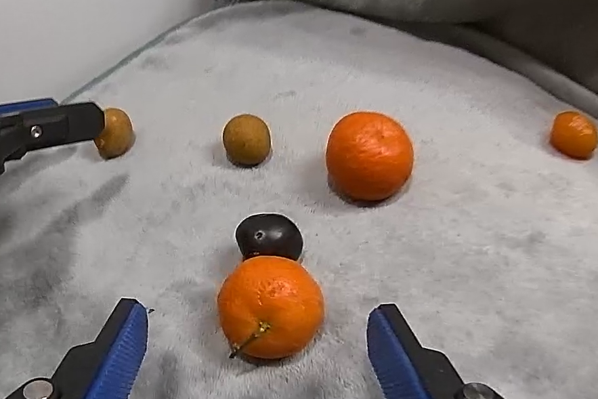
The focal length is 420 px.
- Copying the photo's arrangement of the stemmed tangerine seen at (271, 308) and the larger tangerine seen at (370, 156) onto a shelf, which side would the stemmed tangerine seen at (271, 308) occupy, right or left?
- Left.
- If the dark plum were nudged slightly to the left from the camera's view, would the dark plum and the larger tangerine seen at (370, 156) end up closer together or further apart?
- Further apart.
- With pixel rows counted downward from the top edge, which has the smaller row number, the dark plum or the stemmed tangerine seen at (271, 308)?
- The dark plum.
- If a loop walks image rows from top to bottom, which of the dark plum or the stemmed tangerine seen at (271, 308) does it hit last?
- The stemmed tangerine.
